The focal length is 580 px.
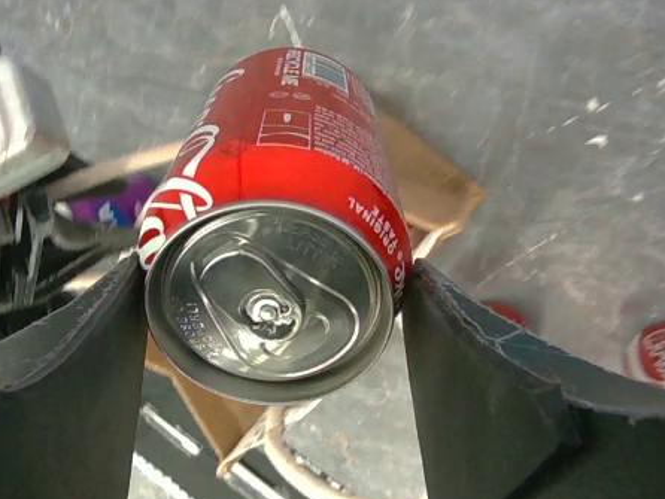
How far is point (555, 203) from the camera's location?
1.385 feet

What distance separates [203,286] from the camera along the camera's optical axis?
4.87 inches

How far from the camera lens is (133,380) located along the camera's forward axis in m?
0.124

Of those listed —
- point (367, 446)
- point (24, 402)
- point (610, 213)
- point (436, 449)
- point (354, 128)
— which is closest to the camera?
point (24, 402)

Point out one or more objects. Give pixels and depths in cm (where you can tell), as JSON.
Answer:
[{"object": "can", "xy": [287, 166], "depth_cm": 12.0}, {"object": "bag", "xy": [434, 179]}]

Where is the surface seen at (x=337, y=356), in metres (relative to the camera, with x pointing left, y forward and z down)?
(-0.001, 0.134, 0.024)

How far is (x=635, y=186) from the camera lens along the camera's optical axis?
1.327 ft

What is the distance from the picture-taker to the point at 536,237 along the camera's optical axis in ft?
1.415

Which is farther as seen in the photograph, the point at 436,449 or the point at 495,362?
the point at 436,449

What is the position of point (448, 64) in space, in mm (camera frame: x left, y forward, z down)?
(-84, 424, -135)

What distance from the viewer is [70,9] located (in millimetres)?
512

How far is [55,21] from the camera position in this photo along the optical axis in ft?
1.706

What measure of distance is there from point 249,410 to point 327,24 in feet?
0.965

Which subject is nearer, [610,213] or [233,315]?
[233,315]

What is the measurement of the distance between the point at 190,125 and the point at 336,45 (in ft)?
0.483

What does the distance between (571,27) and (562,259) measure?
0.526 feet

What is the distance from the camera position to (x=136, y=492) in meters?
0.597

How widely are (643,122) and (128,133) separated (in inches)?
16.26
